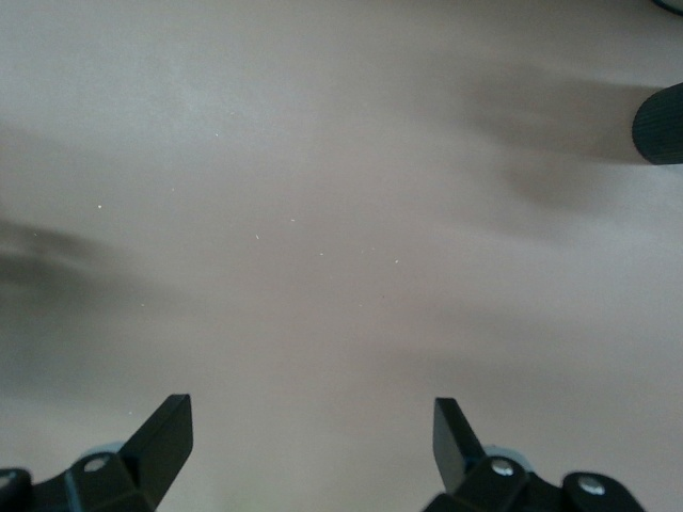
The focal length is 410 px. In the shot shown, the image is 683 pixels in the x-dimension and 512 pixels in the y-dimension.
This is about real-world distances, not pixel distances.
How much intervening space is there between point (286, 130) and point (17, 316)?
46.9cm

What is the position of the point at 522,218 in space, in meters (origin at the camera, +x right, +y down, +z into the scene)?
(0.236, -0.052, 0.545)

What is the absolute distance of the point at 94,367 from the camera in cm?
59.8

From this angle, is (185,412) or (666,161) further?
(666,161)

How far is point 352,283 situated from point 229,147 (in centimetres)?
24.2

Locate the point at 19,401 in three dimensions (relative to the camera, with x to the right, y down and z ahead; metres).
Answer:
(-0.484, 0.215, 0.611)

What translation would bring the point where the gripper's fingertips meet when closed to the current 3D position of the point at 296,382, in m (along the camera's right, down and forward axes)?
(-0.058, 0.120, 0.430)

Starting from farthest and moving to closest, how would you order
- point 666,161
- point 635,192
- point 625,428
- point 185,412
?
point 625,428, point 635,192, point 666,161, point 185,412

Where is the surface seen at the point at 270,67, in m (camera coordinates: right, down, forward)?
(-0.093, -0.241, 0.520)

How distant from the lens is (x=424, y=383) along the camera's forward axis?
58.9 cm

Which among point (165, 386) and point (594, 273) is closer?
point (594, 273)

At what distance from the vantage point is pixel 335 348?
1.916 feet

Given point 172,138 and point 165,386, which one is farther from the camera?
point 165,386

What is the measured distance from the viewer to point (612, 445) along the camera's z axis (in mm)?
598

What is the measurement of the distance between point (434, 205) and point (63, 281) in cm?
52.6

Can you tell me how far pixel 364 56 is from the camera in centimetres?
51.5

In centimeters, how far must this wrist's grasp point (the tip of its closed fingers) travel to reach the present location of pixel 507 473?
8.1

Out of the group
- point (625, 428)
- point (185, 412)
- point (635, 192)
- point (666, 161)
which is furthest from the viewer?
point (625, 428)

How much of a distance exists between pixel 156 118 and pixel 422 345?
469 mm

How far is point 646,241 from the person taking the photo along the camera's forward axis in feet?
1.790

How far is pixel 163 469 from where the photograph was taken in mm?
127

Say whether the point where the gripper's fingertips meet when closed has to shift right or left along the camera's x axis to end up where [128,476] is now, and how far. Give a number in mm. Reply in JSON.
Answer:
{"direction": "left", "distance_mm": 46}

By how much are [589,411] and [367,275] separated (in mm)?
378

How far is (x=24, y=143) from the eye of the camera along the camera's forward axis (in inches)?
21.43

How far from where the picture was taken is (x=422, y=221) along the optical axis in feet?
1.805

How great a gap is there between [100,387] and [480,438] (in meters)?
0.564

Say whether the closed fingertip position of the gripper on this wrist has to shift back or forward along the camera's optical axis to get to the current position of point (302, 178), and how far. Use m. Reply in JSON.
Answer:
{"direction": "forward", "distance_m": 0.380}
